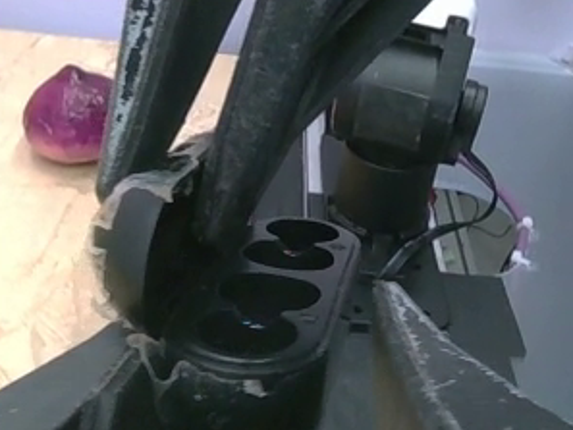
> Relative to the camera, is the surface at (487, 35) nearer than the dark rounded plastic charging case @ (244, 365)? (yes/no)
No
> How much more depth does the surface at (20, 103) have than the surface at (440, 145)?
17.5 cm
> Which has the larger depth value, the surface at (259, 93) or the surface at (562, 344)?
The surface at (562, 344)
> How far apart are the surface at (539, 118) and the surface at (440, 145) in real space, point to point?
27.7 cm
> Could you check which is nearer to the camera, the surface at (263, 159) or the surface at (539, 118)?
The surface at (263, 159)
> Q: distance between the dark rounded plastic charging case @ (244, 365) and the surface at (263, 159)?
3.2 cm
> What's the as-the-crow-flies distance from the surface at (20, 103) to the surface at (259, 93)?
52.1 cm
